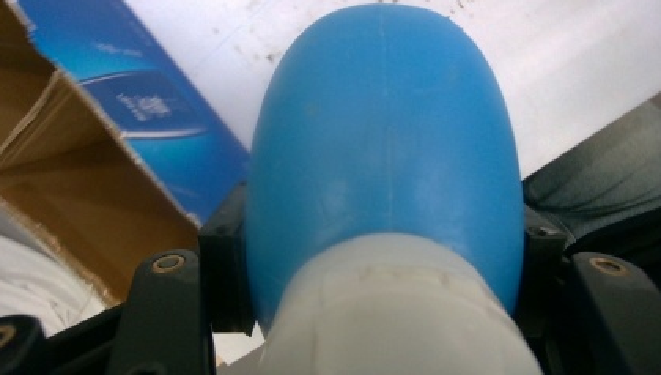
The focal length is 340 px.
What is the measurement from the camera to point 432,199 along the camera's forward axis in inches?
2.67

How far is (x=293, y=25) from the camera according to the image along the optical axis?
32.6 centimetres

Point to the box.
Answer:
(114, 141)

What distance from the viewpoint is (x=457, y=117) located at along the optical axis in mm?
72

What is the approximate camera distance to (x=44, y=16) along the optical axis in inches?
8.14

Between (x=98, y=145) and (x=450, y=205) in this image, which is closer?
(x=450, y=205)

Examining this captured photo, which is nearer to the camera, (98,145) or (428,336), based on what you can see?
(428,336)

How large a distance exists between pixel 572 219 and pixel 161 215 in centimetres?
53.0

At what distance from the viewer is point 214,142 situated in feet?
1.014

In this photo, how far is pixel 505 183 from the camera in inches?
2.96

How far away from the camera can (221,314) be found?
8.2 centimetres

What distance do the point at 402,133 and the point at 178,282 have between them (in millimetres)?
54

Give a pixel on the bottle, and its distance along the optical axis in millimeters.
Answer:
[384,164], 69 millimeters

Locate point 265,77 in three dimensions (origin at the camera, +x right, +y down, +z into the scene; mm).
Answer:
(-65, -109, 341)

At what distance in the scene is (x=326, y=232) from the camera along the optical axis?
0.226ft

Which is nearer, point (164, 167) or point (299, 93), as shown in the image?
point (299, 93)

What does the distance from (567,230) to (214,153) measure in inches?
18.89

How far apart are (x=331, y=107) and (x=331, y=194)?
0.061ft

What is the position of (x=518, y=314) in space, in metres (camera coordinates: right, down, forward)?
(0.045, 0.030, 0.081)
